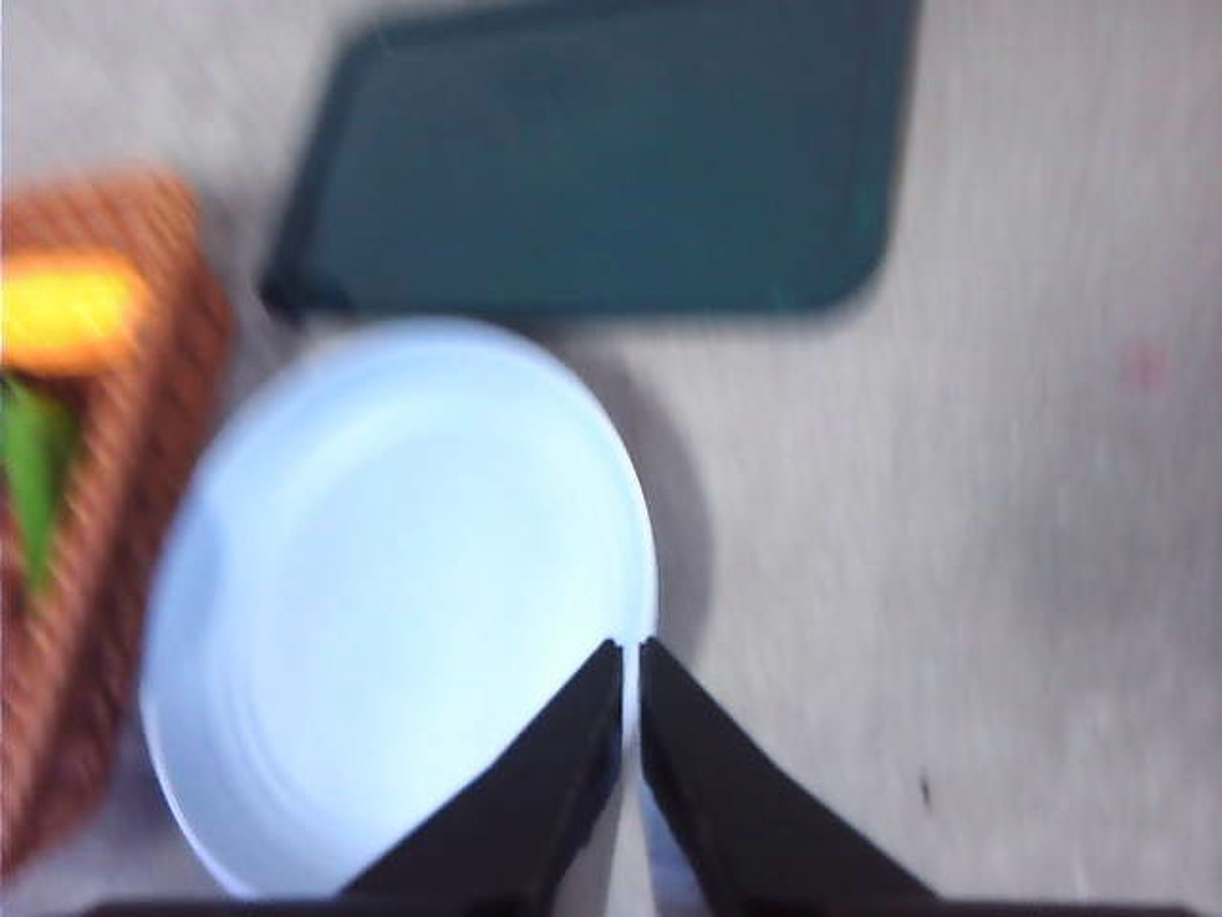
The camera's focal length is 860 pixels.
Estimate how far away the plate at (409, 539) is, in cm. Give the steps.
Physical size ≈ 19.5 cm
Opposite edges: (153, 762), (593, 399)
Apparent size = √((593 - 153)² + (762 - 399)²) = 570 px
Depth = focal length × physical size / apparent size = 860 × 19.5 / 570 = 29.4 cm
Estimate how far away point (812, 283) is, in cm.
28.3
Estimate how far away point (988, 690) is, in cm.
23.4
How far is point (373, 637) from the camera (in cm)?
31.3
